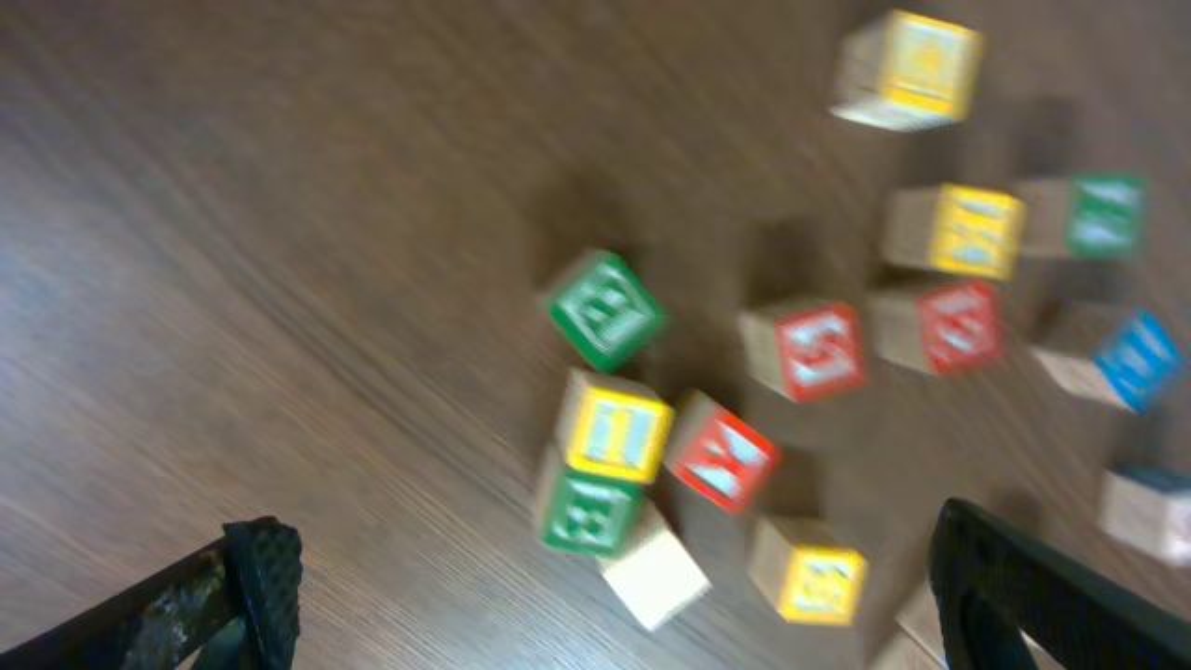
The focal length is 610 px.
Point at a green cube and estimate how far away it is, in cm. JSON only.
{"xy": [605, 313], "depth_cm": 20.7}
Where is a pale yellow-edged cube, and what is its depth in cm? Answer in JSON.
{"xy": [912, 54], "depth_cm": 21.3}
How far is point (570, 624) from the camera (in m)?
0.257
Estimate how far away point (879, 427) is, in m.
0.269
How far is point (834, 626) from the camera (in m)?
0.282
